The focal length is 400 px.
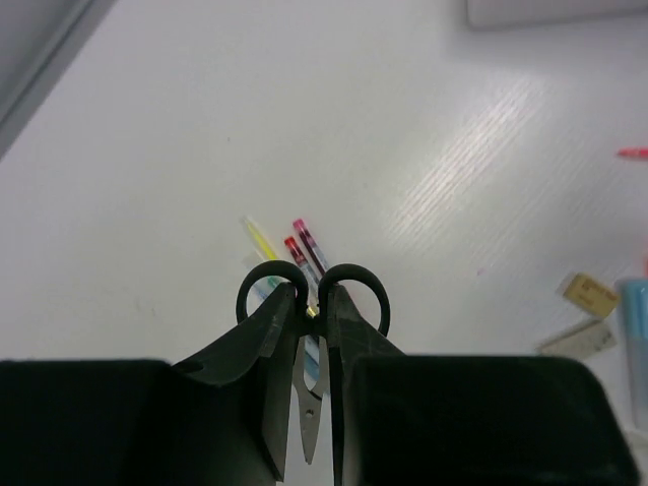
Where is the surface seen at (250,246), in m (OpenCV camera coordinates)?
(-0.067, 0.003, 0.360)

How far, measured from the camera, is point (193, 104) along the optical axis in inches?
14.68

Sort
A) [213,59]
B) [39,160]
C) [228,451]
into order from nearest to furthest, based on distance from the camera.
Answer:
1. [228,451]
2. [213,59]
3. [39,160]

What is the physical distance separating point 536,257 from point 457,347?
0.322 feet

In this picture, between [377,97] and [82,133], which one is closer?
[377,97]

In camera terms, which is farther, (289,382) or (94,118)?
(94,118)

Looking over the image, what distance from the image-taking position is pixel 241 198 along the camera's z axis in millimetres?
363

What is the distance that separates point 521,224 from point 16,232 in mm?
481

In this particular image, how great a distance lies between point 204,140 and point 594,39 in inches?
13.46

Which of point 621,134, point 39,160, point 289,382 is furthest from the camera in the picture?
point 39,160

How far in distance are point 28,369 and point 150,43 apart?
0.426m

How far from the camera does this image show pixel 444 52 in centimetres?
33.8

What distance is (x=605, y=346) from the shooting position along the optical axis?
0.303m

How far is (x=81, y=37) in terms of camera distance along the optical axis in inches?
15.63

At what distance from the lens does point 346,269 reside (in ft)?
0.456

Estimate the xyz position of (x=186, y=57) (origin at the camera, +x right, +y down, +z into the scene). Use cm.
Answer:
(-13.0, -17.5, 37.5)

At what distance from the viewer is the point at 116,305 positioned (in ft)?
1.248

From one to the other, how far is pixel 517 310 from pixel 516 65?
20.3 centimetres

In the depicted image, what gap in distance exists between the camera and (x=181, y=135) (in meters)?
0.374

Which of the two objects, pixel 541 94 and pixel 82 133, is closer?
pixel 541 94

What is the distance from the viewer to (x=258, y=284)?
0.355 m

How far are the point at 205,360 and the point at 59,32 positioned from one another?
0.480 metres

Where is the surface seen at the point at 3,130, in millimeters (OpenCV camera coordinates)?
(-335, -117, 414)
